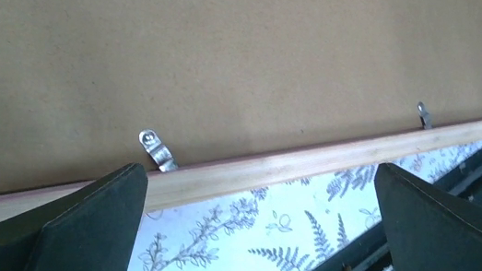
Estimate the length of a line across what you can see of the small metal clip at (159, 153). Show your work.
Actual size ~ 2.4 cm
Edge pixels: (143, 130), (172, 171)
Apparent size = sqrt((172 - 143)**2 + (171 - 130)**2) = 50 px
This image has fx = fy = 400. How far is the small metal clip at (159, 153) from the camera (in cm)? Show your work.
Depth = focal length * actual size / apparent size = 400 * 2.4 / 50 = 19.2 cm
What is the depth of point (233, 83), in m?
0.212
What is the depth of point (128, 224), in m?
0.128
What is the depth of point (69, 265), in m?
0.090
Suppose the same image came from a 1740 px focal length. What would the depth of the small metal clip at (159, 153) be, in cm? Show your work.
Depth = focal length * actual size / apparent size = 1740 * 2.4 / 50 = 83.5 cm
